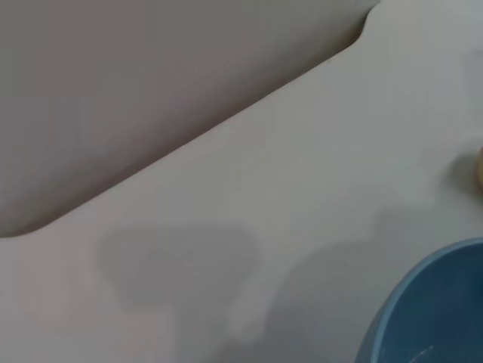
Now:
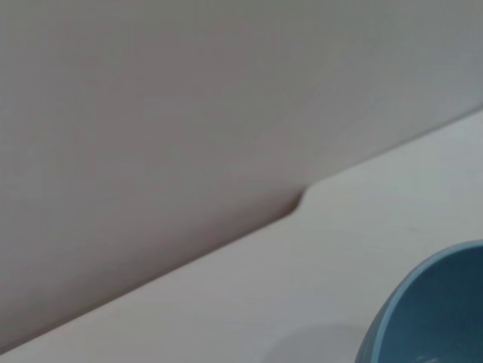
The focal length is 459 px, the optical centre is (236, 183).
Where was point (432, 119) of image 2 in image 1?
out of view
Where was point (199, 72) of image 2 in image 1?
out of view
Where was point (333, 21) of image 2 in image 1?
out of view
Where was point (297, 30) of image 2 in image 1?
out of view
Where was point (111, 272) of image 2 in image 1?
[172, 121]
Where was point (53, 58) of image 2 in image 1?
out of view
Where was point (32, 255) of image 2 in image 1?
[101, 113]
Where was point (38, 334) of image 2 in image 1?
[115, 180]
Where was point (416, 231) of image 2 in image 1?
out of view
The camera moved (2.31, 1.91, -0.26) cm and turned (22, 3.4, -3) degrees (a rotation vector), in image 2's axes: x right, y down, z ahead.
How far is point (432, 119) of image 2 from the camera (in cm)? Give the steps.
Same point in image 1: out of view, so can't triangulate
Estimated depth ≈ 55.8 cm
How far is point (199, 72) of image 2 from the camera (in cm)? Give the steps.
Same point in image 1: out of view, so can't triangulate
Estimated depth ≈ 29.5 cm
